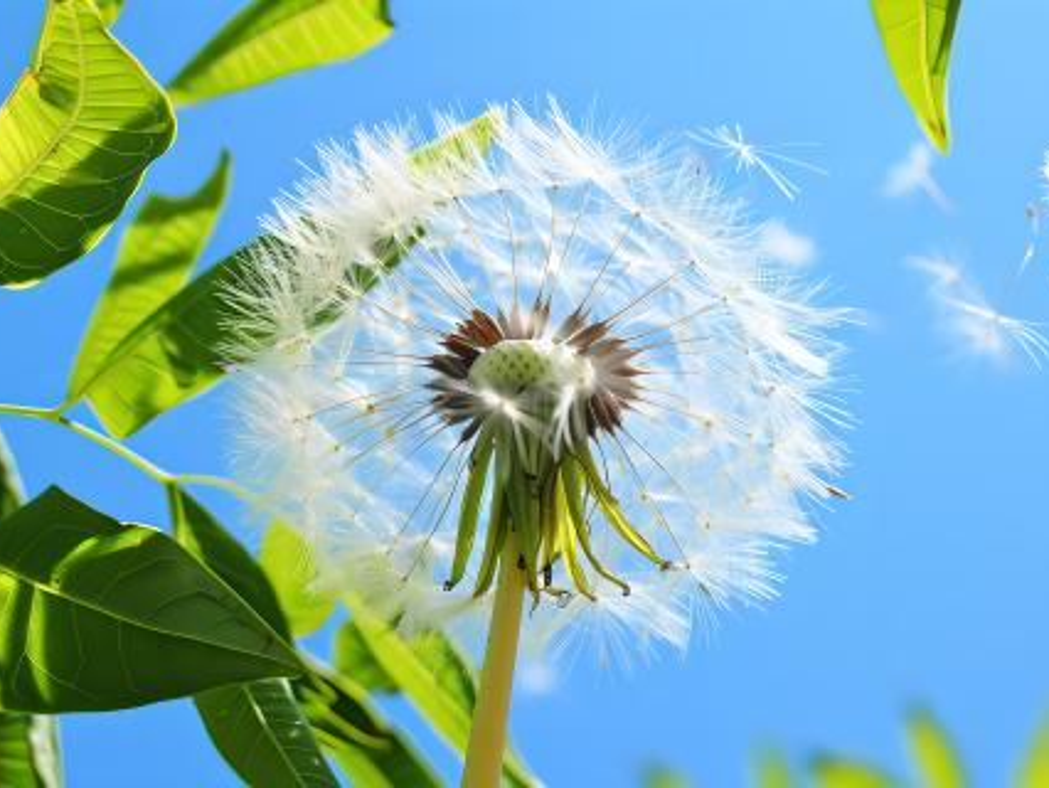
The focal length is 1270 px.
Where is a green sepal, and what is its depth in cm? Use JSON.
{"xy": [471, 503], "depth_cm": 9.5}
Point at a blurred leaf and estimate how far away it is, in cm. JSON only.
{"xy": [200, 326], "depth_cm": 10.7}
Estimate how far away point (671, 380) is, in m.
0.11
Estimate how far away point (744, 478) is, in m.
0.11
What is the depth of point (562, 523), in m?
0.10
